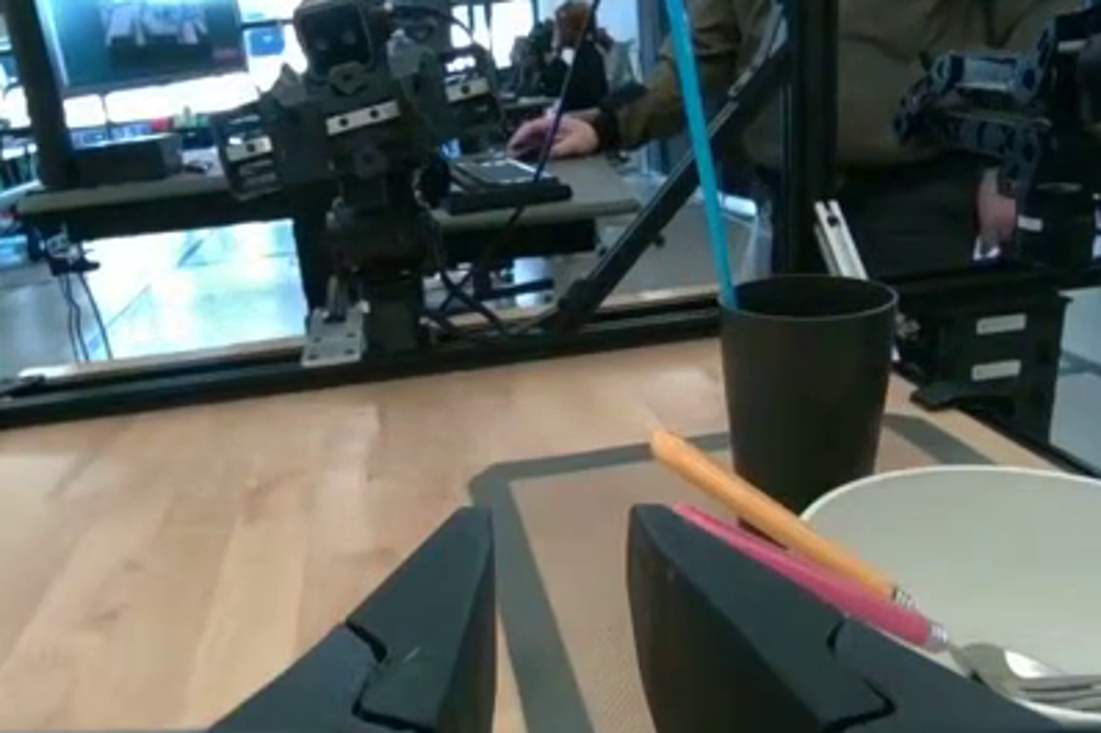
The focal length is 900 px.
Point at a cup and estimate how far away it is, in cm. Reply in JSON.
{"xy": [809, 325], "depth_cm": 37.1}
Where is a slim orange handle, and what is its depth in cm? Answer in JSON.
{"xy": [679, 455], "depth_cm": 30.8}
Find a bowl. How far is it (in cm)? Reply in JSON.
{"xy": [1060, 565], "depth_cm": 34.2}
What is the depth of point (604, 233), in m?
1.217
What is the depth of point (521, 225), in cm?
110.4
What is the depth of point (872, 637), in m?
0.071
